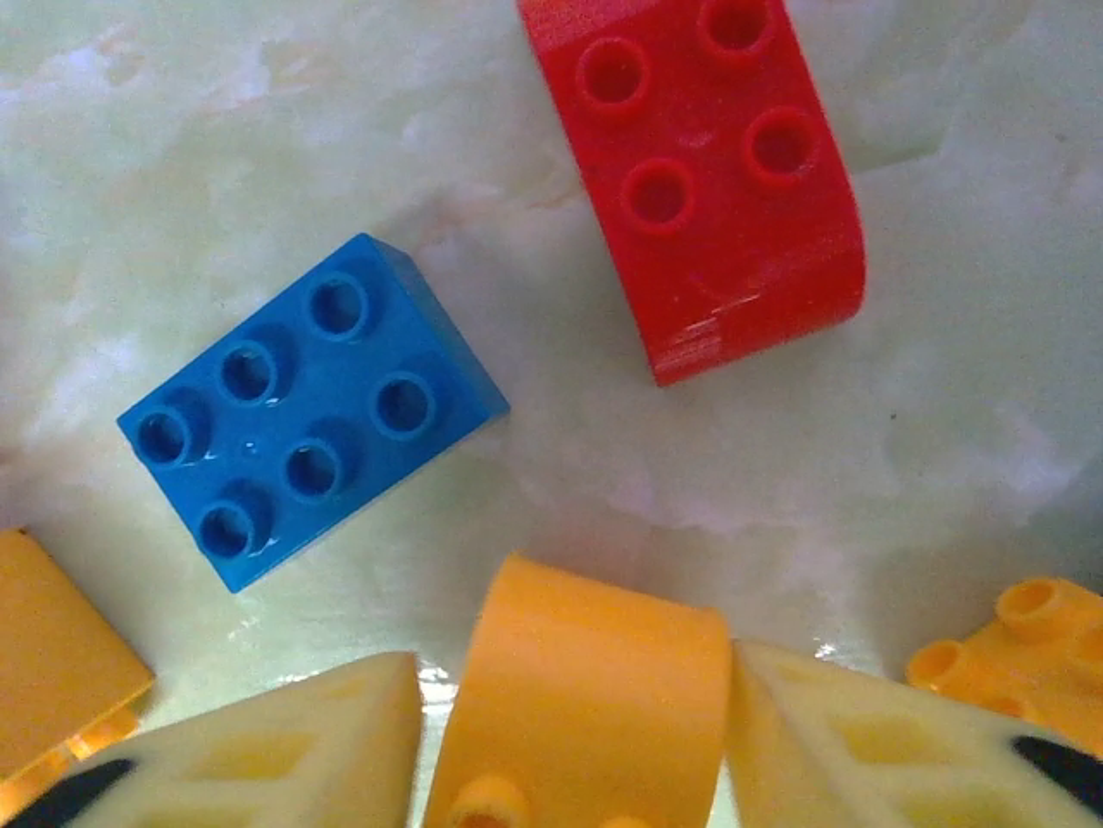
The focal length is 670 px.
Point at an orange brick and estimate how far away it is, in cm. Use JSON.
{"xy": [585, 692], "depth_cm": 7.6}
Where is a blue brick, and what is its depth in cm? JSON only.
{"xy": [312, 406], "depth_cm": 9.5}
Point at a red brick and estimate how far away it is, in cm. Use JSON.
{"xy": [716, 173], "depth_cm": 8.6}
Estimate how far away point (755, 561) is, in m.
0.109
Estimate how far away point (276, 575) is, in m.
0.119
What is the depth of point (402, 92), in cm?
11.0
